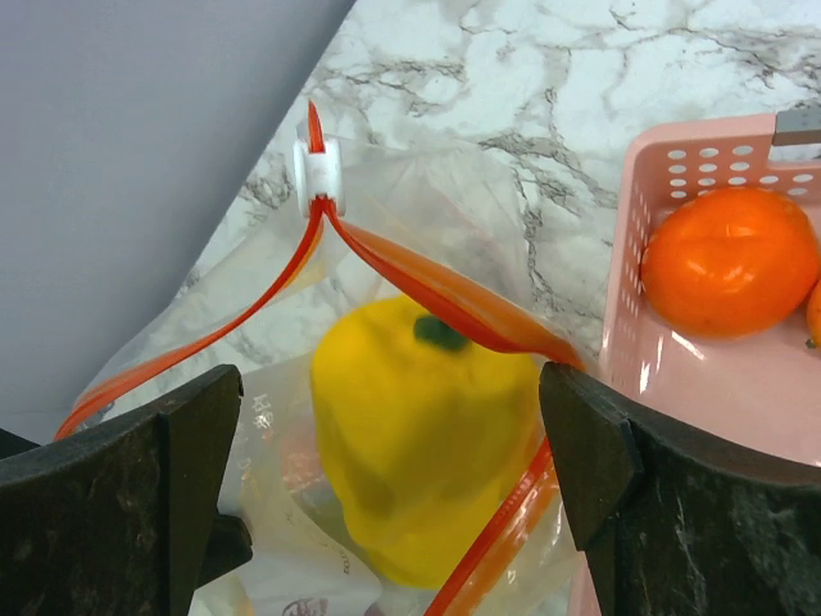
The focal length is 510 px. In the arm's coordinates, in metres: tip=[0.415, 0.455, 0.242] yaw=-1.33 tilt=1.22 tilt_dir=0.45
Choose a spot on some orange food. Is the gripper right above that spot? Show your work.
Orange food: at (731, 263)
Where the gripper would land: (556, 418)
Error right in the picture ≈ 0.108 m
Error up in the picture ≈ 0.067 m
Picture right, in the arm's axes = (cos(yaw), sin(yaw)) = (cos(-1.33), sin(-1.33)) = (0.238, -0.971)
Picture up, in the arm's axes = (-sin(yaw), cos(yaw)) = (0.971, 0.238)
Move = error right × picture right + error up × picture up = 0.108 × (0.238, -0.971) + 0.067 × (0.971, 0.238) = (0.091, -0.089) m
Target = tip + move = (0.415, 0.455) + (0.091, -0.089) = (0.506, 0.366) m
Length of the move = √(0.091² + (-0.089)²) = 0.127 m
Lined up (within 0.02 m)? 0.127 ≥ 0.02, so no
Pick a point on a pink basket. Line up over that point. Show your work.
Pink basket: at (760, 375)
Where the gripper would land: (556, 418)
Error right in the picture ≈ 0.119 m
Error up in the picture ≈ 0.018 m
Picture right, in the arm's axes = (cos(yaw), sin(yaw)) = (cos(-1.33), sin(-1.33)) = (0.238, -0.971)
Picture up, in the arm's axes = (-sin(yaw), cos(yaw)) = (0.971, 0.238)
Move = error right × picture right + error up × picture up = 0.119 × (0.238, -0.971) + 0.018 × (0.971, 0.238) = (0.046, -0.111) m
Target = tip + move = (0.415, 0.455) + (0.046, -0.111) = (0.461, 0.344) m
Length of the move = √(0.046² + (-0.111)²) = 0.120 m
Lined up before the move (within 0.02 m)? 0.120 ≥ 0.02, so no
